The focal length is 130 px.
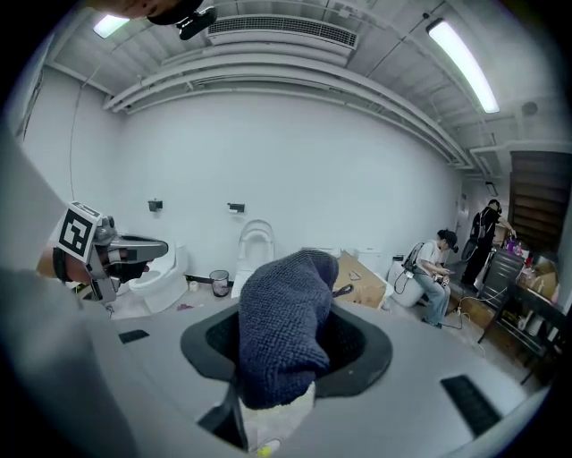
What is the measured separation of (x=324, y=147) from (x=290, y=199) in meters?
0.722

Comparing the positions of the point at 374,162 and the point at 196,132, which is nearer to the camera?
the point at 196,132

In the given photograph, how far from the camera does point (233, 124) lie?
121.8 centimetres

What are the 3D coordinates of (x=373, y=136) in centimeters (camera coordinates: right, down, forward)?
(110.4, -120.9, 135.3)

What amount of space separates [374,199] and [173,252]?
2431 millimetres

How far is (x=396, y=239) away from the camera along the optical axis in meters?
1.701

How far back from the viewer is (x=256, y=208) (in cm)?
145.6

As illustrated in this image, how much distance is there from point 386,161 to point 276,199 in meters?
1.544

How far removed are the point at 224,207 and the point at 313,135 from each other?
4.215ft

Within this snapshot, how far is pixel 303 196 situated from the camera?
4.811 feet

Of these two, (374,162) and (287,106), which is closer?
(287,106)

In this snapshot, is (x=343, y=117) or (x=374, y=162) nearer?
(x=343, y=117)

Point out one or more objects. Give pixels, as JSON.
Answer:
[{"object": "cloth", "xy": [281, 332]}]

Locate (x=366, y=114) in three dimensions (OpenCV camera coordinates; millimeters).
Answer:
(1035, -1512, 1275)

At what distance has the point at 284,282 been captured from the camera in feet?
0.259

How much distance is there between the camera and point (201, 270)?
155.7 cm

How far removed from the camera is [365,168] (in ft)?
4.737

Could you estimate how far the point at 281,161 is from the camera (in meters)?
1.362
